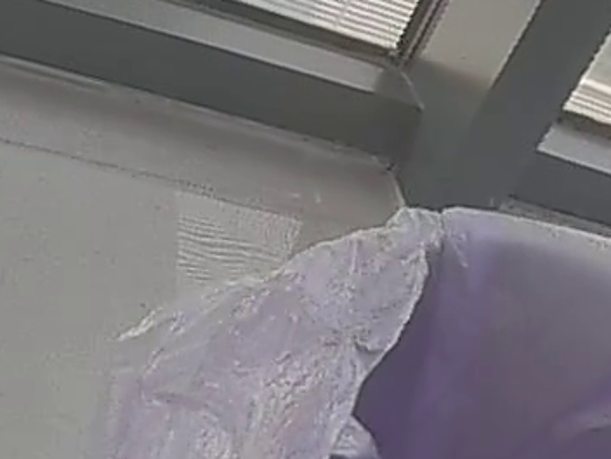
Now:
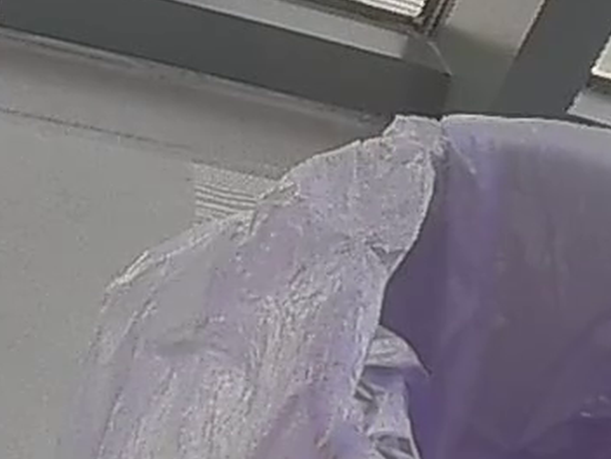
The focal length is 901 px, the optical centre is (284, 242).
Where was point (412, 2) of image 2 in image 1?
[394, 21]
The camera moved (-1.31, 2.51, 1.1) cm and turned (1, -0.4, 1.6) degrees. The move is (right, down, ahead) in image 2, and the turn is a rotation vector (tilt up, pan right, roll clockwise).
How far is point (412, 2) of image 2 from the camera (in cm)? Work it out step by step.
In image 1: (394, 21)
Lens distortion: small
Without the rotation = (394, 21) rotated by (-1, 0.4, -1.6) degrees = (394, 34)
Parallax in y = 34 - 2 = 32 px
Pixels from centre = 34 - 242 = -208 px
Depth = (focal length × move down - pixels from centre × move ahead) / parallax = (901 × 2.51 - (-208) × 1.1) / 32 = (2261.51 - (-228.8)) / 32 = 2490.31 / 32 = 77.8 cm
